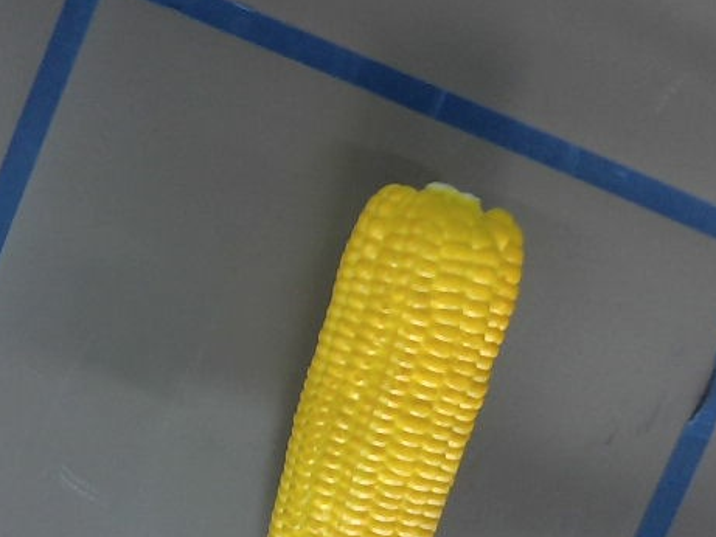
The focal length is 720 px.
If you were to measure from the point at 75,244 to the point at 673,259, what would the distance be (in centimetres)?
19.4

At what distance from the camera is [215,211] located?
230mm

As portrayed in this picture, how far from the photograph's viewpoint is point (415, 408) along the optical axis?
0.633 feet

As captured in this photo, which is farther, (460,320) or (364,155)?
(364,155)

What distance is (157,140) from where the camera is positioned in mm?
228

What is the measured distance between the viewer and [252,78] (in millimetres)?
230

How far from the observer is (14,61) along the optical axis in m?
0.224

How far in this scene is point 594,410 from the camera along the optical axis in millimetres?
240

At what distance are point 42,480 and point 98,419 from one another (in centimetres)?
2.8

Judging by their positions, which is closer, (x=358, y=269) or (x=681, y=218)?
(x=358, y=269)

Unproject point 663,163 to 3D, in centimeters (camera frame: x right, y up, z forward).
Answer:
(9.8, 3.4, 23.9)

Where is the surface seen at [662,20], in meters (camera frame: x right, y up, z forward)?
(0.097, 0.079, 0.238)

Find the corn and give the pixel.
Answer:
[412,401]

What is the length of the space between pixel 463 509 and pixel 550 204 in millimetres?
105

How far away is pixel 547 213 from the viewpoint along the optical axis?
0.237m

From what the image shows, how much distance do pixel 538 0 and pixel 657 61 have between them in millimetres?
43

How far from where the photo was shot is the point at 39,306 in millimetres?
226

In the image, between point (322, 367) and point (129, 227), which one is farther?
point (129, 227)
